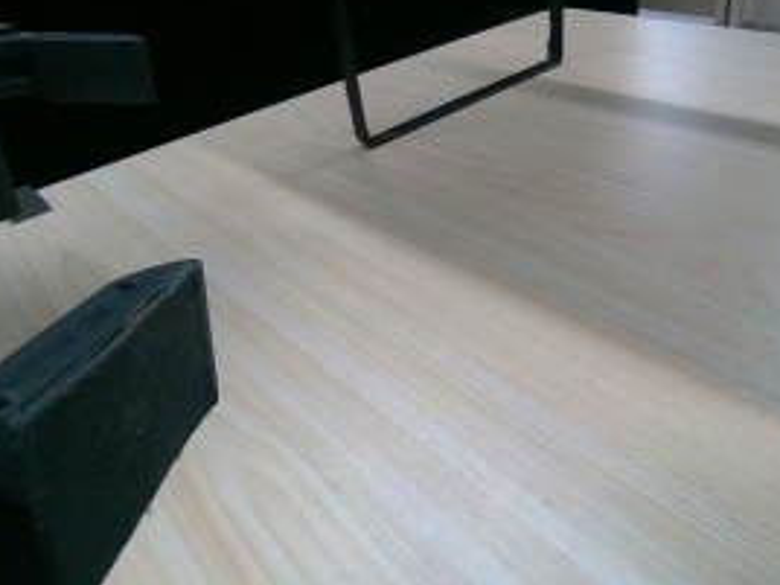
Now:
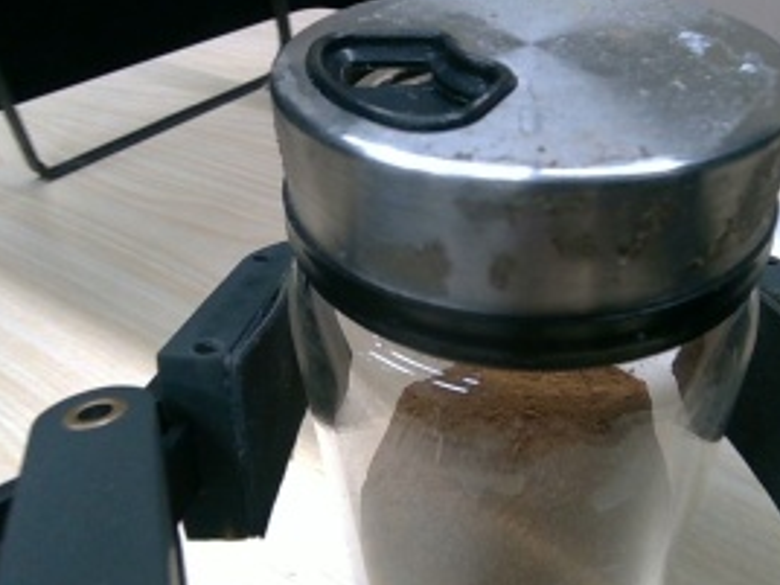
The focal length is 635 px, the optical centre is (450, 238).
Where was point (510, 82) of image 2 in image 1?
moved
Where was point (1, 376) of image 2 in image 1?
[386, 299]
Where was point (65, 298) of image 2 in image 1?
[418, 242]
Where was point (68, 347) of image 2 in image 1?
[435, 281]
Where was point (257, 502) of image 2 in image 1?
on the gripper
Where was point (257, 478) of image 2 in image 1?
on the gripper
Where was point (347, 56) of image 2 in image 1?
moved
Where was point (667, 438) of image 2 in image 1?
out of view
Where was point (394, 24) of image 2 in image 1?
moved
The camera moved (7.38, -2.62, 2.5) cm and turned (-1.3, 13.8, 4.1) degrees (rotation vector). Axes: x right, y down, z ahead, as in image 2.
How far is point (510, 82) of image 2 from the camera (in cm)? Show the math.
Match in image 1: it moved, so can't triangulate
Estimated depth ≈ 4.9 cm
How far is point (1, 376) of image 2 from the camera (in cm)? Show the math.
Match in image 1: (386, 299)
Lens distortion: small
With the camera's turn undone = (386, 299) rotated by (1.3, -13.8, -4.1) degrees = (229, 298)
Disparity in x = 229 − 1 = 228 px
Pixels from centre = 229 − 450 = -221 px
Depth = (focal length × move right − pixels from centre × move ahead) / disparity = (635 × 7.38 − (-221) × 2.5) / 228 = (4686.3 − (-552.5)) / 228 = 5238.8 / 228 = 23.0 cm
